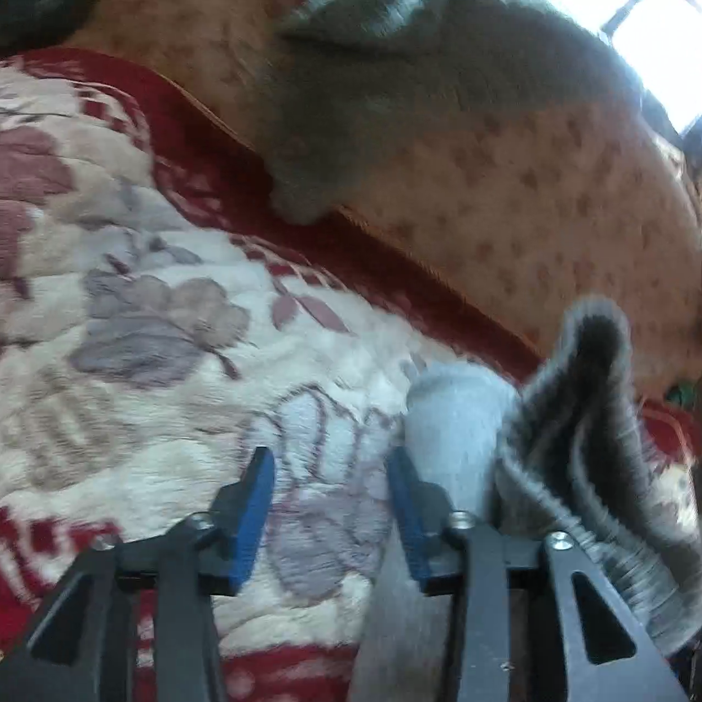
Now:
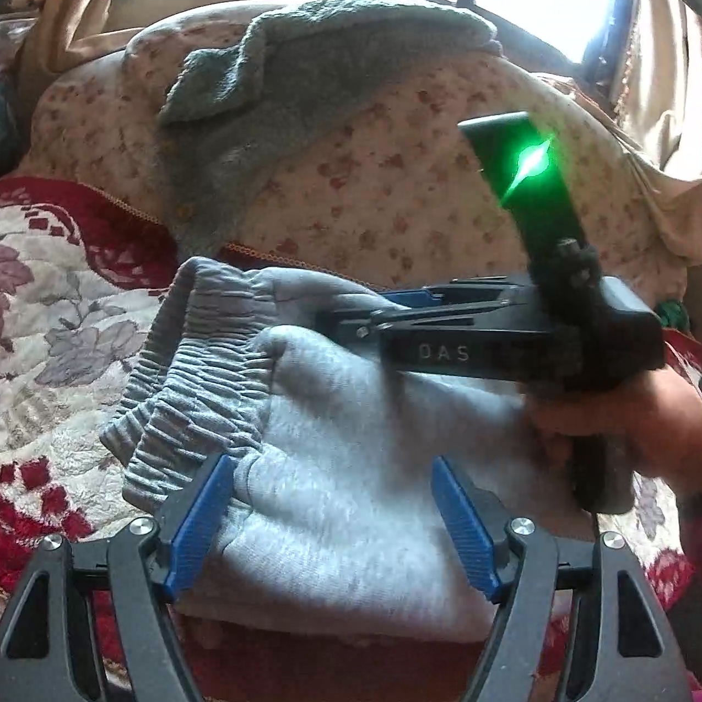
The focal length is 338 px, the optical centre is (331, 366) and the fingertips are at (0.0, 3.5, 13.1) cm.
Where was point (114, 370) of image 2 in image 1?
[209, 370]
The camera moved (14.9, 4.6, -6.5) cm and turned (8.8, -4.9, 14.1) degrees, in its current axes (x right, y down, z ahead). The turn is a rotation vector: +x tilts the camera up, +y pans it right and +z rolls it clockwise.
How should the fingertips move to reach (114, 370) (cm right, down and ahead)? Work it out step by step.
Match in image 1: (209, 370)
Lens distortion: too large to triangulate
Depth: about 26.7 cm
Right of the camera: about -20.2 cm
Down from the camera: about 0.3 cm
From the fingertips = (right, down, depth) - fingertips = (-20.2, 0.3, 26.7) - (0.0, 3.5, 13.1) = (-20.2, -3.2, 13.6) cm
Between the fingers? no
